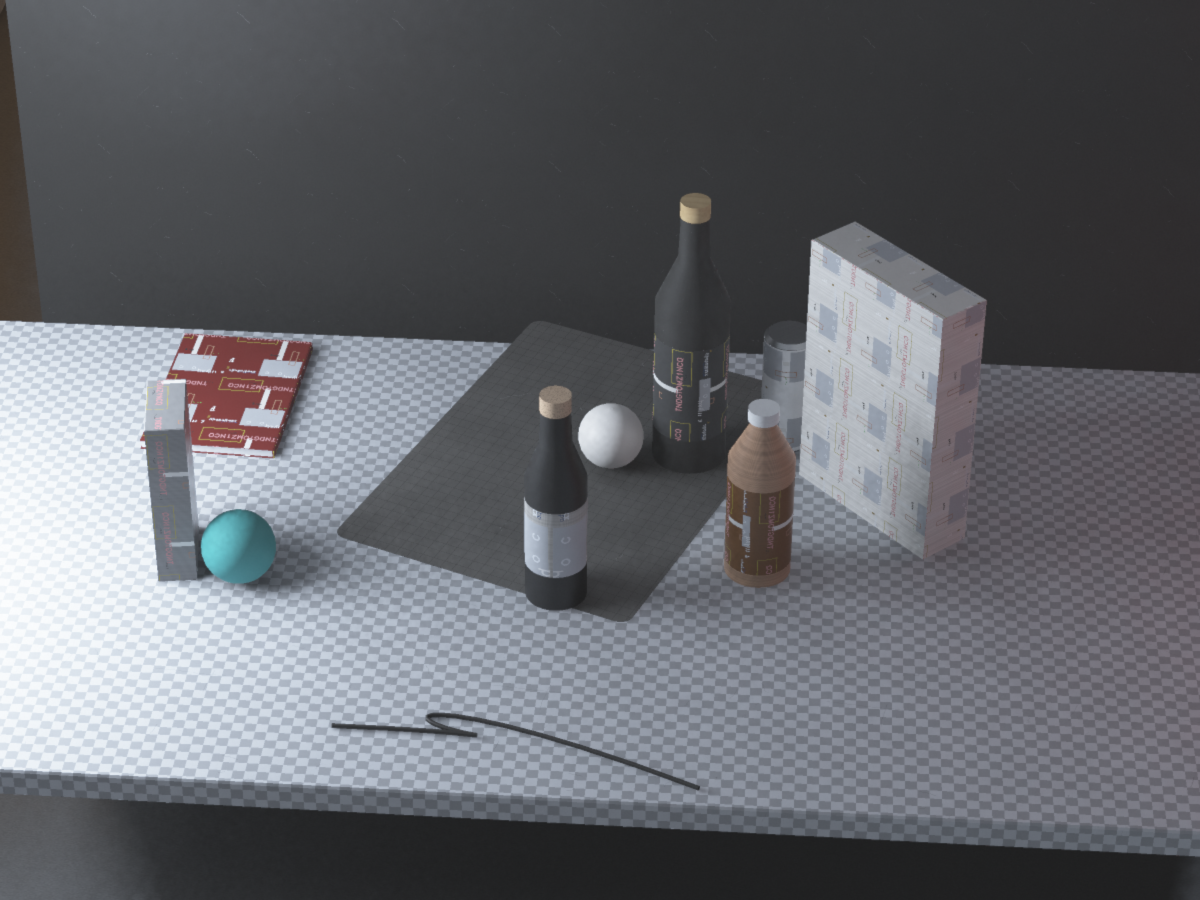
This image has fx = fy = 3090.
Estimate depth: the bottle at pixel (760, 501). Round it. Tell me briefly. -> It's roughly 10 feet from the lens.
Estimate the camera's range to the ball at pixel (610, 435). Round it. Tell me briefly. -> The depth is 10 feet.
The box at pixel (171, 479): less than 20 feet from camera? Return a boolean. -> true
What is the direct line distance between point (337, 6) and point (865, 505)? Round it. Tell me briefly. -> About 3 feet, straight-line.
